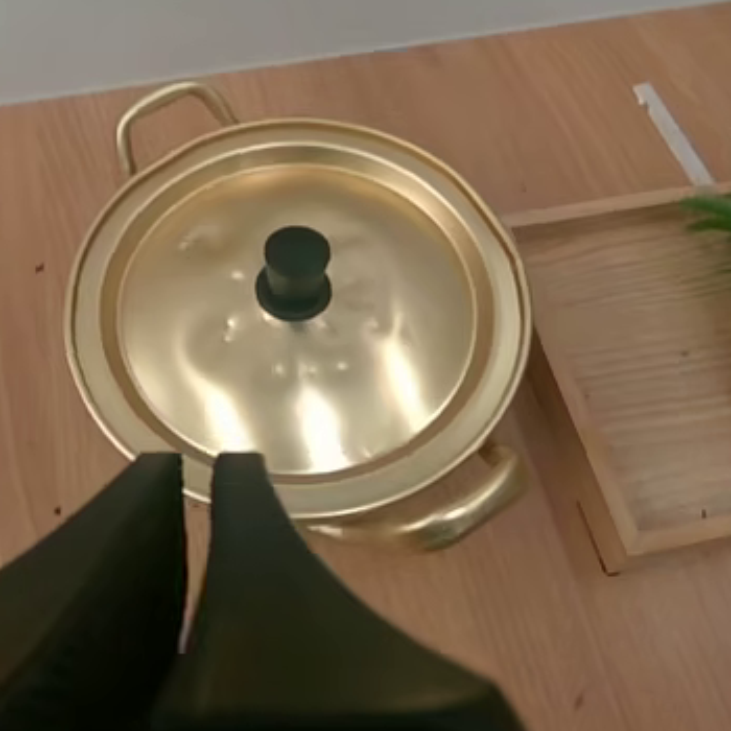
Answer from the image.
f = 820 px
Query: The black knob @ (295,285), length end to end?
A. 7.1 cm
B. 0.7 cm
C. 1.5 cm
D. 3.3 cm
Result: D
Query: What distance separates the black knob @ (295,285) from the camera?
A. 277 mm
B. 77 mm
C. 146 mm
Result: A
